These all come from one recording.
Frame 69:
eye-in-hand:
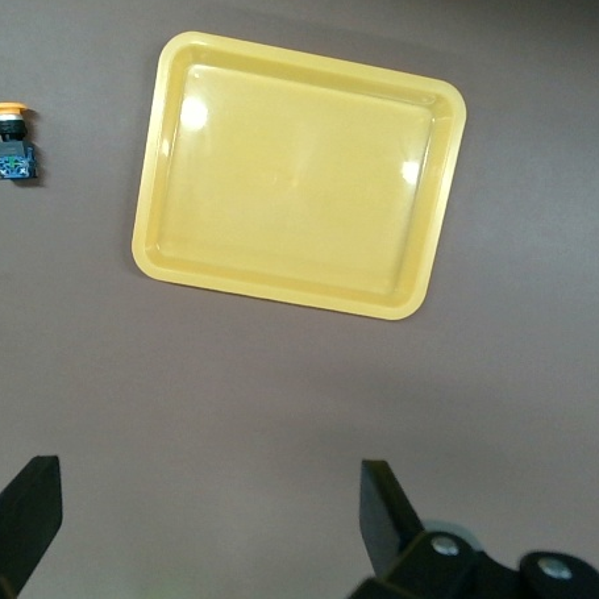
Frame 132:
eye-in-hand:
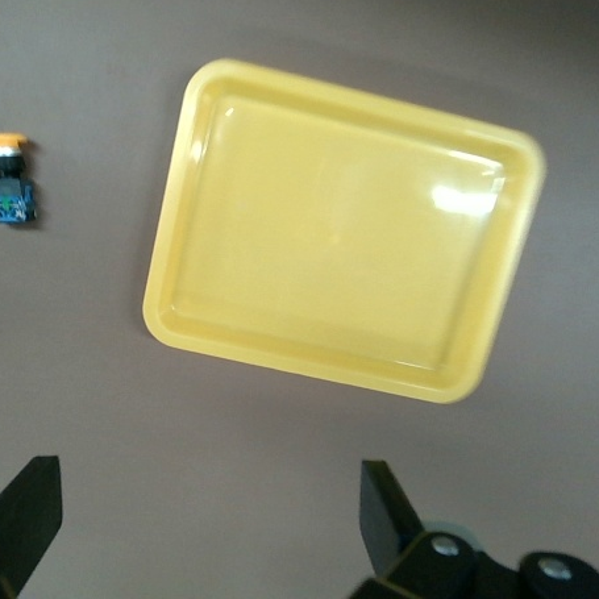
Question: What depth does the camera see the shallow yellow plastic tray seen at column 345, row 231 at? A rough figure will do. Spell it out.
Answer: fifty centimetres

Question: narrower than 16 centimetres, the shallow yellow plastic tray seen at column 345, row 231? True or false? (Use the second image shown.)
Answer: false

